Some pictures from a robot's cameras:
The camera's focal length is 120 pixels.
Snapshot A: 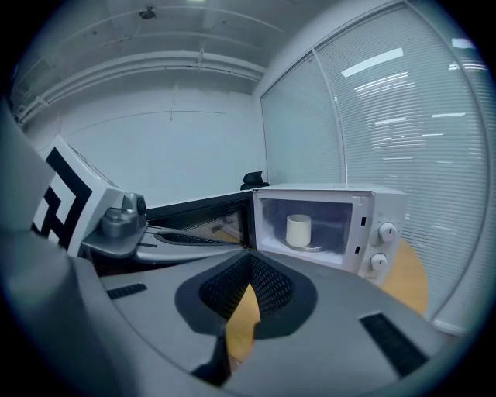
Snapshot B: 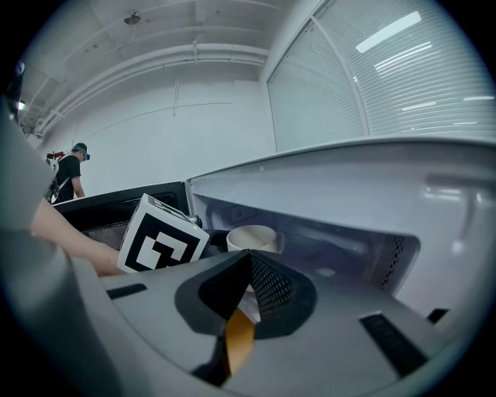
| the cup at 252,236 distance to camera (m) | 0.22 |
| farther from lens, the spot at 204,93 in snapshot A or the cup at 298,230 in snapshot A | spot at 204,93 in snapshot A |
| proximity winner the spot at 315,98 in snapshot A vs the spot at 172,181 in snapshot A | spot at 315,98 in snapshot A |
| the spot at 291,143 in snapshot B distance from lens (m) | 1.22 |
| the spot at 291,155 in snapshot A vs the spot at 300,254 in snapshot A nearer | spot at 300,254 in snapshot A |
